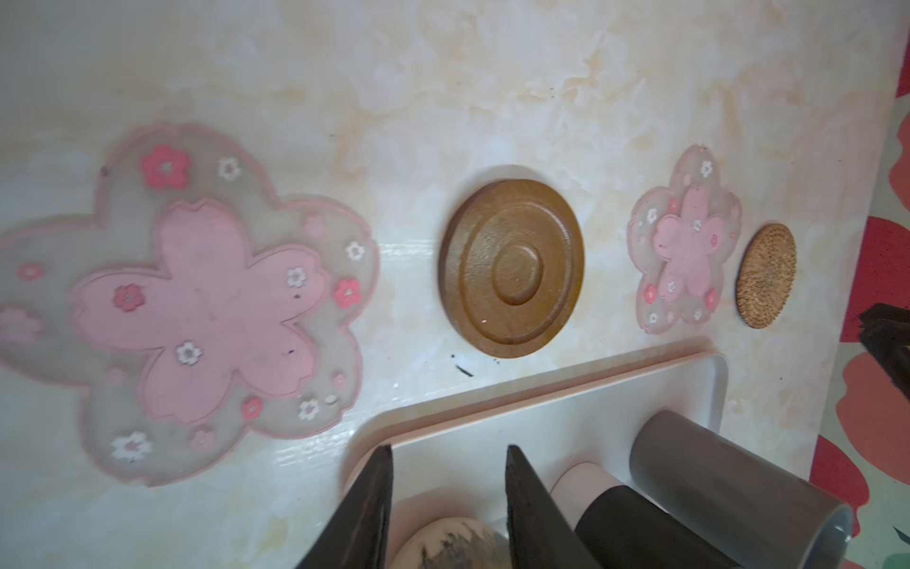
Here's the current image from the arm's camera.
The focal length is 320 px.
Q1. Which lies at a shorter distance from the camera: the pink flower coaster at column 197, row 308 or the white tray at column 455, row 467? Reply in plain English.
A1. In this photo, of the pink flower coaster at column 197, row 308 and the white tray at column 455, row 467, the one closer to the camera is the pink flower coaster.

